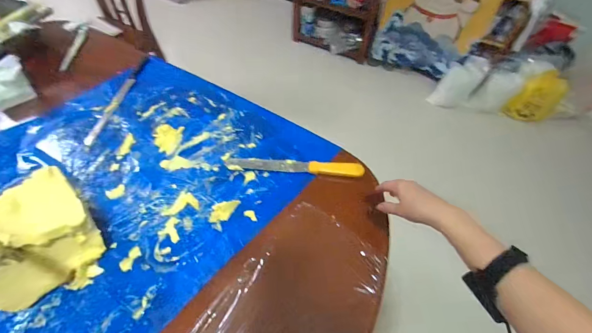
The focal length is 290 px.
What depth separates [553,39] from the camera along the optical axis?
159.2cm

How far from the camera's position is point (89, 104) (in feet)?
2.628

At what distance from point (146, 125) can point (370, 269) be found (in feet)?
2.132

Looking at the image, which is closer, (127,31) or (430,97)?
(127,31)

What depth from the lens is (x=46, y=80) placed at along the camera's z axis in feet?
2.734

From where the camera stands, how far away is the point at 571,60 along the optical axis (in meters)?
1.784

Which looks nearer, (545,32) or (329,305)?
(329,305)

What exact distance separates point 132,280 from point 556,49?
2258 mm

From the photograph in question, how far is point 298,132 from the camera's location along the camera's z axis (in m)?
0.770

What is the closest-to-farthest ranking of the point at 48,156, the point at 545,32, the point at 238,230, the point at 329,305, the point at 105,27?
the point at 329,305, the point at 238,230, the point at 48,156, the point at 105,27, the point at 545,32

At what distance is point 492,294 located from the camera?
1.193 feet

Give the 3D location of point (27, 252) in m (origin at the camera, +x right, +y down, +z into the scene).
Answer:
(-0.428, 0.137, 0.464)

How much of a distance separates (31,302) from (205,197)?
0.339 m

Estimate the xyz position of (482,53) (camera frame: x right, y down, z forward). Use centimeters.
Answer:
(108.0, -65.2, 168.2)

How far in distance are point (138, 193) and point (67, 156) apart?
0.211m

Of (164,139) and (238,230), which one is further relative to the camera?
(164,139)

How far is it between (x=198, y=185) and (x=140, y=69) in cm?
47.9

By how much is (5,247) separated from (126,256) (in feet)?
0.589

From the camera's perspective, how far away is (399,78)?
6.600 ft

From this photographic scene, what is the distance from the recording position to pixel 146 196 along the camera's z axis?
2.121 ft

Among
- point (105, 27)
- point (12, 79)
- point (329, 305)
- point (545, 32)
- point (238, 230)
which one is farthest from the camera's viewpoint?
point (545, 32)

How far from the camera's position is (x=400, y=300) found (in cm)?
91.2

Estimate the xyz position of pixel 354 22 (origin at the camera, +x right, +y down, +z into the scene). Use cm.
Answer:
(38.2, -93.6, 189.7)
